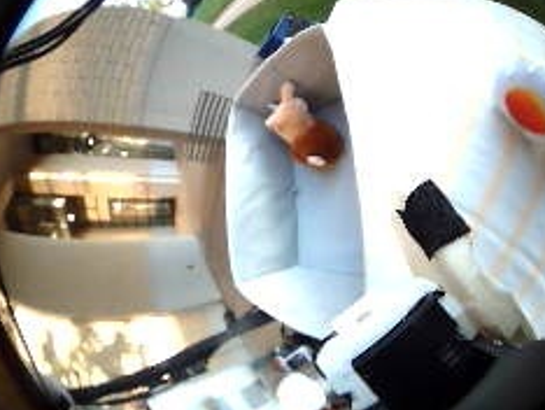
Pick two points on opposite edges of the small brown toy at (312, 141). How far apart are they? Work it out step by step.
Physical size ≈ 13.0 cm
Edge pixels: (280, 105), (332, 162)
Size in the image = √((332 − 280)² + (162 − 105)²) = 77 px
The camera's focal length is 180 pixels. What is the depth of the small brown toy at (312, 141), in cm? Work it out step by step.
Depth = focal length × physical size / size in the image = 180 × 13.0 / 77 = 30.4 cm
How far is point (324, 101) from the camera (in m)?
0.315
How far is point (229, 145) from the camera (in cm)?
30.3
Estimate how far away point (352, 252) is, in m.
0.280
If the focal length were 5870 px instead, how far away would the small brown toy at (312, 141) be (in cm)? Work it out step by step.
Depth = focal length × physical size / size in the image = 5870 × 13.0 / 77 = 991.0 cm
